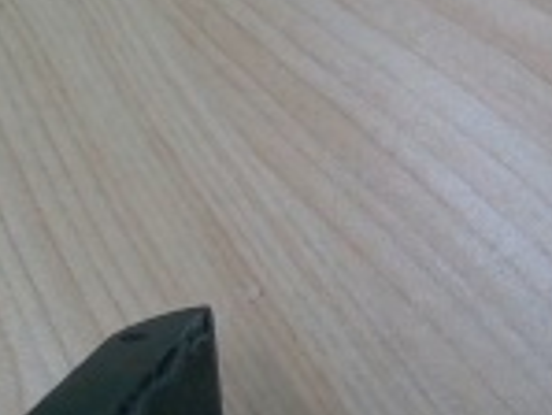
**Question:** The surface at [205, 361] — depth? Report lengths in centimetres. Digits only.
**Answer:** 8.5

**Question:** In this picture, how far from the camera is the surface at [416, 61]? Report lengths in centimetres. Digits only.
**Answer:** 13.6

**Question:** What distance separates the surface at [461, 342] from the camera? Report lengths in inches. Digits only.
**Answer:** 4.1

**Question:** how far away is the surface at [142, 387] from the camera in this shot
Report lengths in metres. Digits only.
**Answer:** 0.074

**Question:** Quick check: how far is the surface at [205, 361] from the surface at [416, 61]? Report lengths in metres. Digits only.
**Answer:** 0.072

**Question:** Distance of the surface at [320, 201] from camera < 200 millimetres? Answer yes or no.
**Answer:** yes

